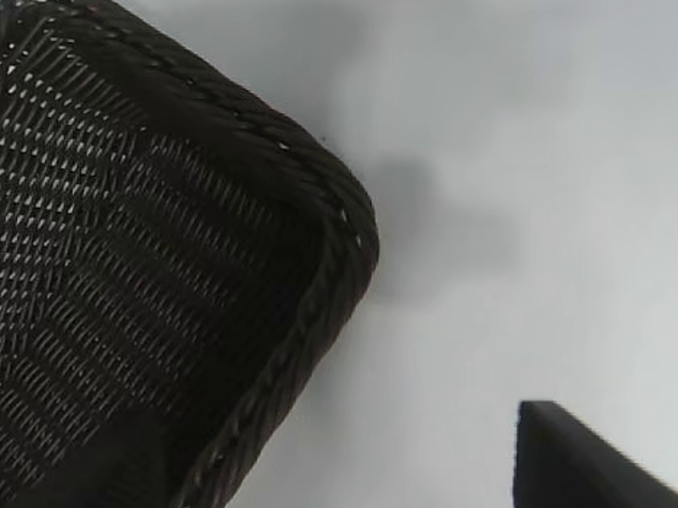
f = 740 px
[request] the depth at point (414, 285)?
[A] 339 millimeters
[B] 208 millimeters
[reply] A
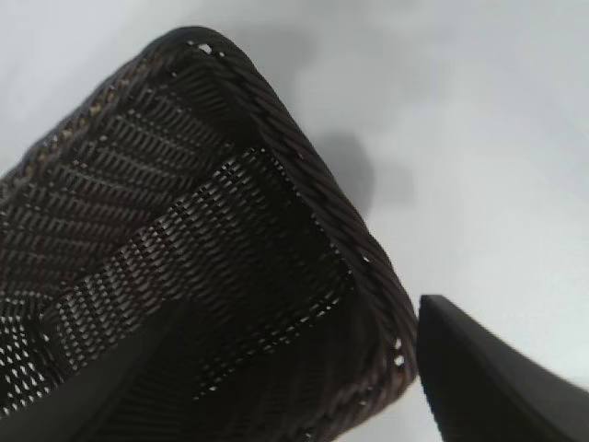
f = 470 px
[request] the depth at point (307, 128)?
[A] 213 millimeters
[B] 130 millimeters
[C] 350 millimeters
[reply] C
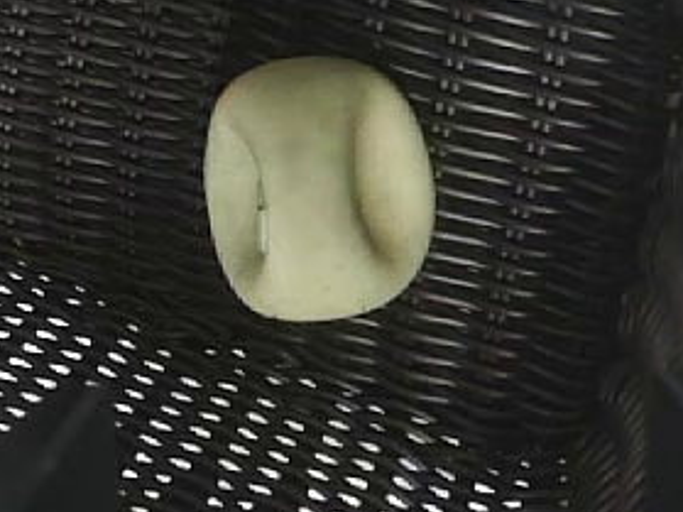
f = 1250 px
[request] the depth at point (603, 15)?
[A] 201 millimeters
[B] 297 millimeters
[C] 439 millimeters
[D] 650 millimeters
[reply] B
